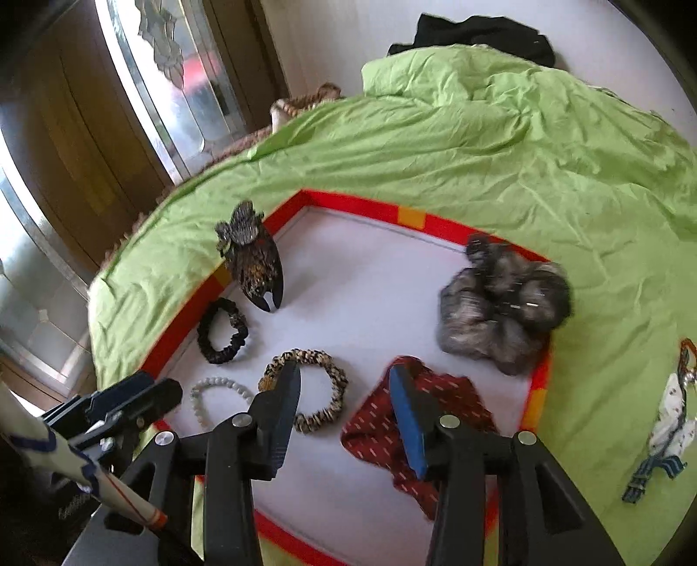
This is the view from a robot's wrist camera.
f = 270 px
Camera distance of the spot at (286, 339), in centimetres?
19.7

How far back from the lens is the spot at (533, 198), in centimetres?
26.2

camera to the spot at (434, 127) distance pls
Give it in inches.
13.6

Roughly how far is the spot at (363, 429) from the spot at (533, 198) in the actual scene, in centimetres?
33.3

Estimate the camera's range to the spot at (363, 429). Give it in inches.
5.2

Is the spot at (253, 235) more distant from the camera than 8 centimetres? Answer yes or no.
yes

